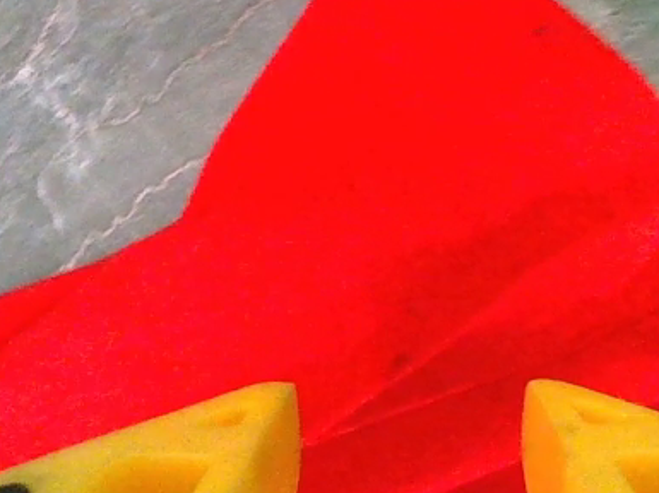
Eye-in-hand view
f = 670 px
jaws-to-red cloth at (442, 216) translation (cm):
right by 0.6 / up by 0.3 / forward by 4.8
